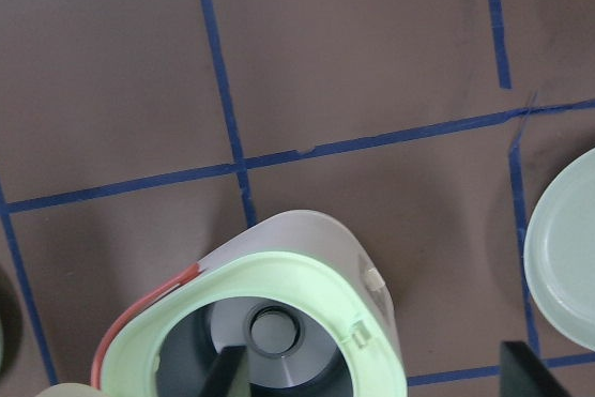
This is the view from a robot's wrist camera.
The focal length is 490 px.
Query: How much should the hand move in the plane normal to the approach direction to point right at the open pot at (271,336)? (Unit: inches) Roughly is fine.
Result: Move the gripper 3 in to the left and 4 in down.
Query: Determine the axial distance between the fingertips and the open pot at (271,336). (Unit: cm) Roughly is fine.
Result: 26 cm ahead.
